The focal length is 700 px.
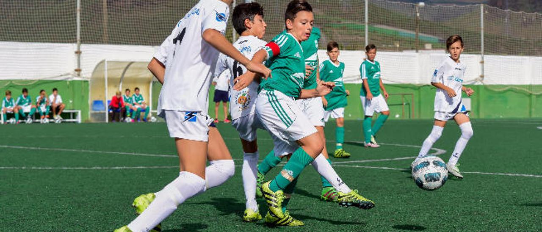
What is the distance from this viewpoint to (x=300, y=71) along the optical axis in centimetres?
521

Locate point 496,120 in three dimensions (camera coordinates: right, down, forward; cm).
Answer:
(907, 18, 2812)

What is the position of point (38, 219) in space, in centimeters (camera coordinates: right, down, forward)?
(-177, 79, 534)

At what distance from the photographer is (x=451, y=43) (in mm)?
8531

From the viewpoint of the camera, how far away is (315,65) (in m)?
6.73

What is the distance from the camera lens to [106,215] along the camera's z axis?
5.54 metres

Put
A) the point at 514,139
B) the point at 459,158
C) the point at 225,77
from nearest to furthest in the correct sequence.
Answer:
the point at 459,158 → the point at 514,139 → the point at 225,77

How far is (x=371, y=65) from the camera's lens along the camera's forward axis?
1354 centimetres

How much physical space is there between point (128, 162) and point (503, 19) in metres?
29.9

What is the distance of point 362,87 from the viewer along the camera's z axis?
1361cm

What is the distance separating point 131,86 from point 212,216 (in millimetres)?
23001

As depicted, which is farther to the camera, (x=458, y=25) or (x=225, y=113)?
(x=458, y=25)

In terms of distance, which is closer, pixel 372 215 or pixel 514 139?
pixel 372 215

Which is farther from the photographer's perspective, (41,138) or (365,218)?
(41,138)

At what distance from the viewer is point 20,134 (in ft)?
55.7

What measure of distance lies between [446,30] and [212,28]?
34312 millimetres

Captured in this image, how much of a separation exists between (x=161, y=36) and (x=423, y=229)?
28.3 m

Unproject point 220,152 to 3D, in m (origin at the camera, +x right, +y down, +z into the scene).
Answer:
(-0.34, 0.25, 4.77)

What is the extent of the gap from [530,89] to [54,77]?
22146 millimetres

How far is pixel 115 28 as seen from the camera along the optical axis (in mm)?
29906

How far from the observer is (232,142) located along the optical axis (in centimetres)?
1445

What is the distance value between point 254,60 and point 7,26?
27.1m

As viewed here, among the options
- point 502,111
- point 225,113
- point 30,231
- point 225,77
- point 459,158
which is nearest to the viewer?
point 30,231
